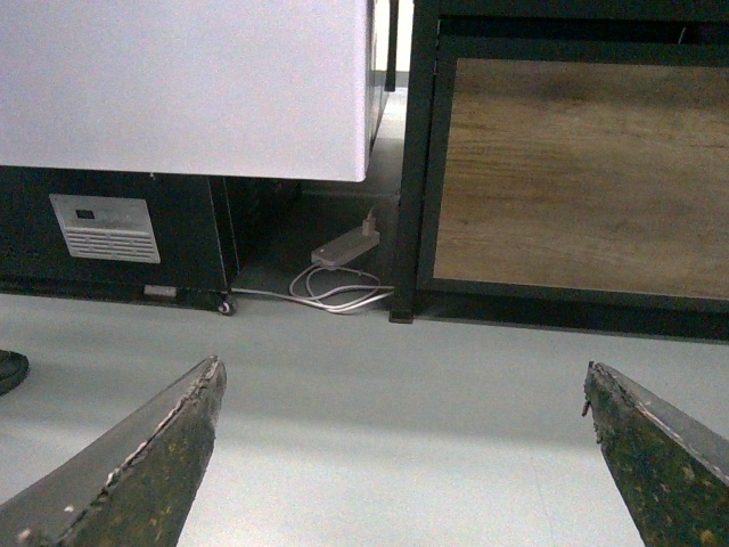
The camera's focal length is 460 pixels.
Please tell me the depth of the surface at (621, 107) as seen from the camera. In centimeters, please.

Somewhere near 72.6 cm.

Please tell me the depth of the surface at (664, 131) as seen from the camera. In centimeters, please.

Somewhere near 73.8 cm.

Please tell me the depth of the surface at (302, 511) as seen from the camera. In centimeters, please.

Somewhere near 64.5 cm.

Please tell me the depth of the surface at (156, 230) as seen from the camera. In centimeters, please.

Somewhere near 92.1 cm.

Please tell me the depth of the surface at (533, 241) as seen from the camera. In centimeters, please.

Somewhere near 86.6 cm.

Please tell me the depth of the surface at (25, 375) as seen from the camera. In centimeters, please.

Somewhere near 83.5 cm.

